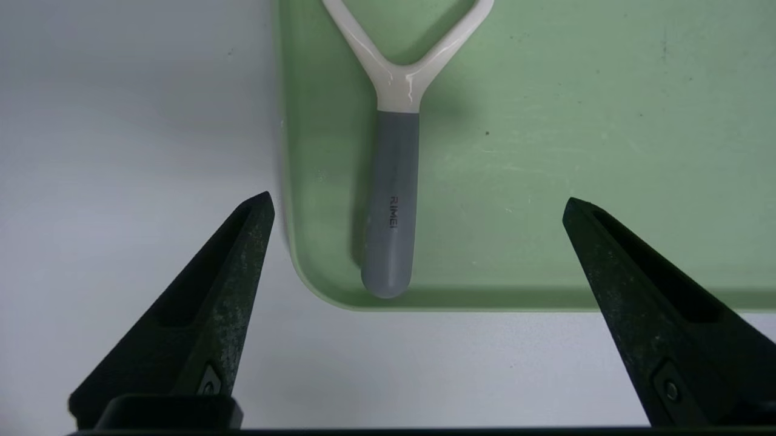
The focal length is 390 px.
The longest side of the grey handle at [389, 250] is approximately 3.2in.
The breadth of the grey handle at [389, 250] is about 0.8in.
